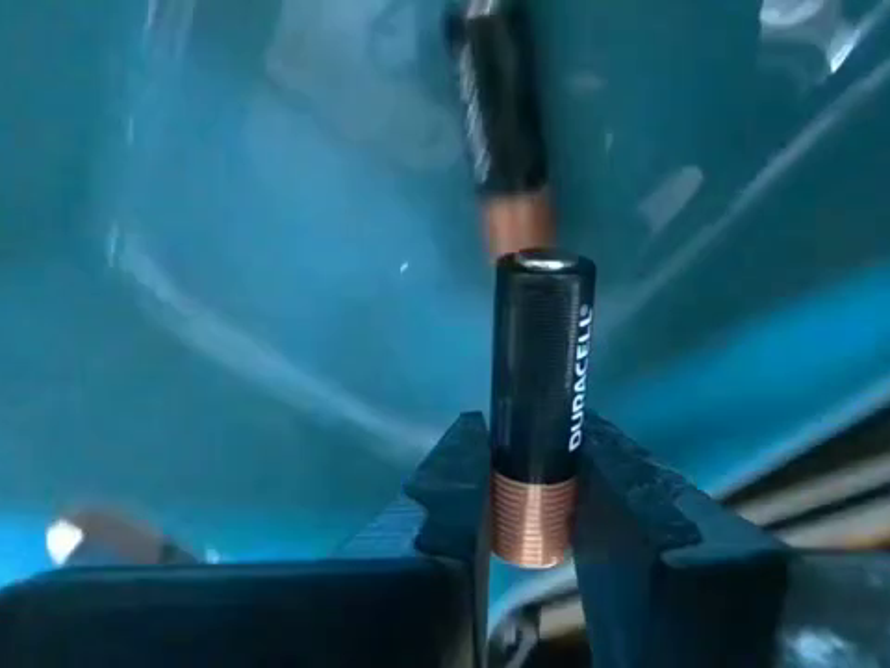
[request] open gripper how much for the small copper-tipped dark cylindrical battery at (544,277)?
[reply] About 1.3 cm, judging by the image.
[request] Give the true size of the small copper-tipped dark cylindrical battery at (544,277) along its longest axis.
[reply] I'd put the small copper-tipped dark cylindrical battery at (544,277) at 4.7 cm.
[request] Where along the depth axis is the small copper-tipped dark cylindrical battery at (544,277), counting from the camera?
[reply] Depth: 8.1 cm.
